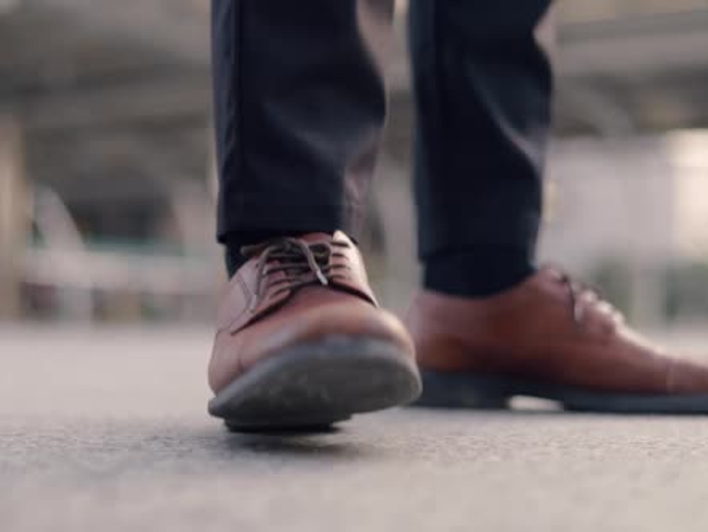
Of the black rubber sole seen at x=574, y=396 and the shoelace seen at x=293, y=263, which one is farther from the camera?
Answer: The black rubber sole
What's the distance from my viewpoint to the brown leather shoe seen at x=563, y=354?
Answer: Approx. 111.7 cm
Is the shoe heel seen at x=462, y=391 at less than 50 cm from the camera?
Answer: No
Determine whether the spot at x=442, y=247 is positioned at a distance of less than 60 cm from the camera.
Answer: No
Verify: the spot at x=436, y=362 has smaller depth from the camera than the spot at x=313, y=180.
Answer: No
Give the depth of the spot at x=237, y=26 relative to the camera.
Answer: Approx. 90.3 cm
